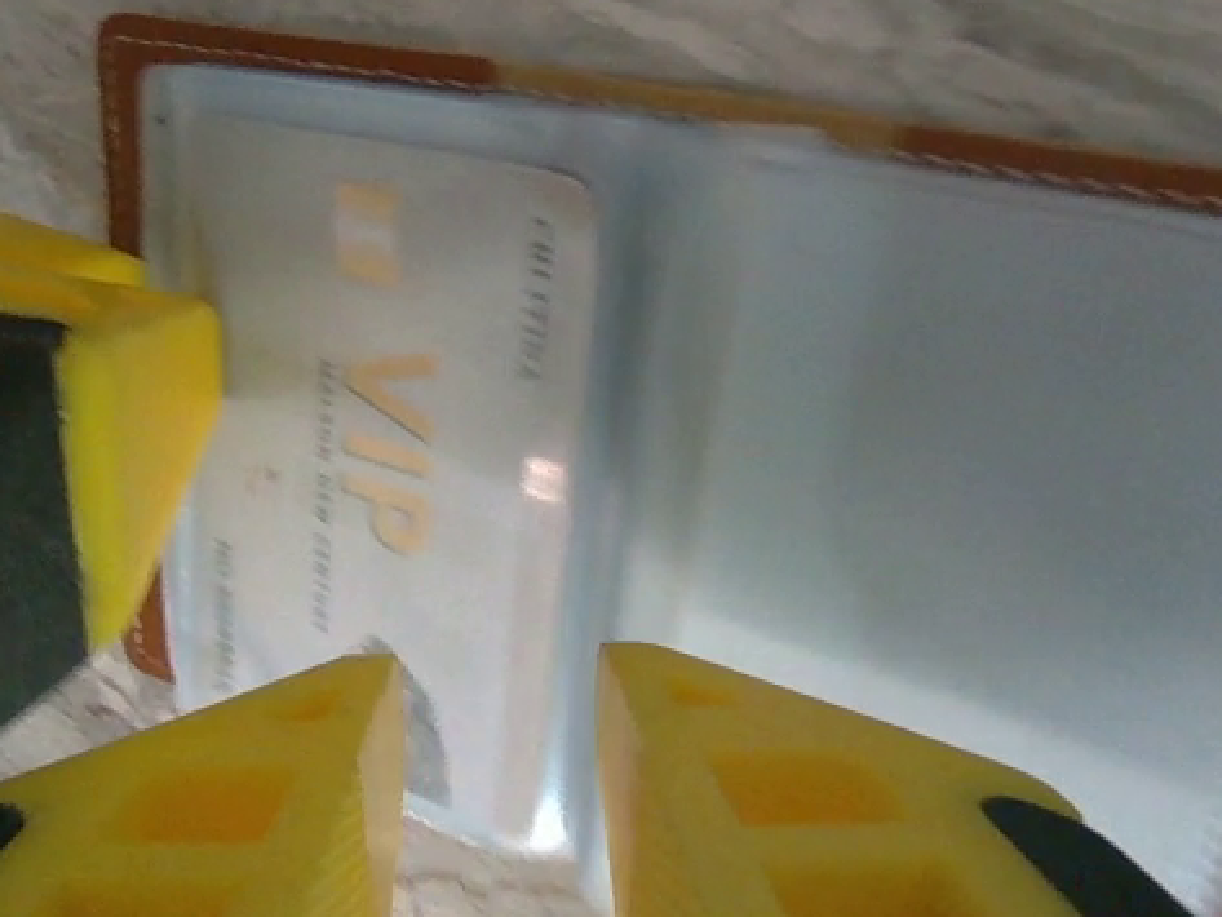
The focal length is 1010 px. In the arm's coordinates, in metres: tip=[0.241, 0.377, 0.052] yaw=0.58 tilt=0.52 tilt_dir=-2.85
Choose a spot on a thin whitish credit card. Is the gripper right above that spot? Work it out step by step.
Thin whitish credit card: at (401, 288)
Spot straight below the gripper: (634, 531)
Gap right in the picture ≈ -0.028 m
Gap up in the picture ≈ 0.028 m
Picture right, in the arm's axes = (cos(yaw), sin(yaw)) = (cos(0.58), sin(0.58)) = (0.836, 0.548)
Picture up, in the arm's axes = (-sin(yaw), cos(yaw)) = (-0.548, 0.836)
Move = gap right × picture right + gap up × picture up = -0.028 × (0.836, 0.548) + 0.028 × (-0.548, 0.836) = (-0.039, 0.008) m
Target = tip + move = (0.241, 0.377) + (-0.039, 0.008) = (0.202, 0.385) m
Distance to move = √((-0.039)² + 0.008²) = 0.040 m
Lined up (within 0.02 m)? 0.040 ≥ 0.02, so no
